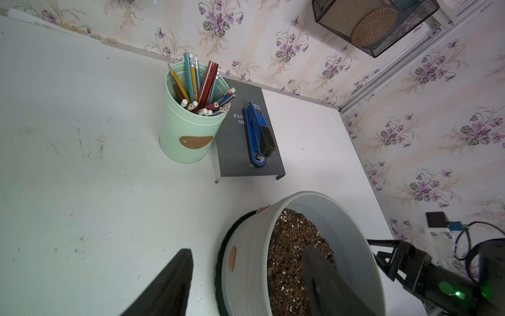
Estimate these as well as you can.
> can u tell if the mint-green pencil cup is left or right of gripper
left
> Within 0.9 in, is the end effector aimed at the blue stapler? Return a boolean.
false
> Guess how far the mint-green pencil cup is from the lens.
roughly 10.9 in
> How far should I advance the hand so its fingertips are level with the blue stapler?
roughly 12.5 in
